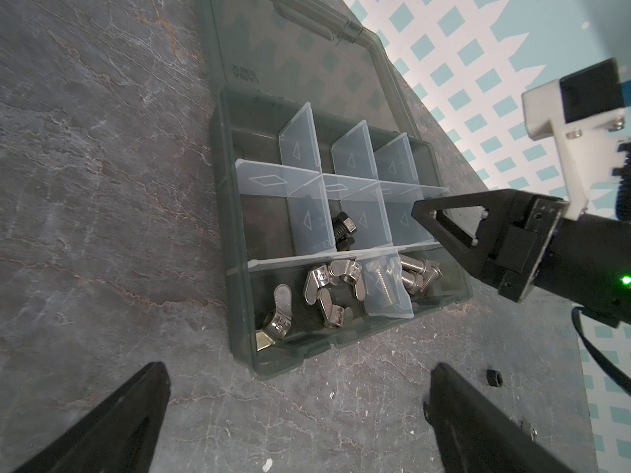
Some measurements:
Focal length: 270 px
Prompt: Suppose a toy car drives from the black bolt at pixel 494,375 straight to the photo's right side. Does it have to cross the middle of the photo? Answer in JSON.
Response: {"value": "no"}

Prompt: Would the black bolt at pixel 494,375 sit on the left once the photo is rotated through 180 degrees? Answer in JSON.
Response: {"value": "yes"}

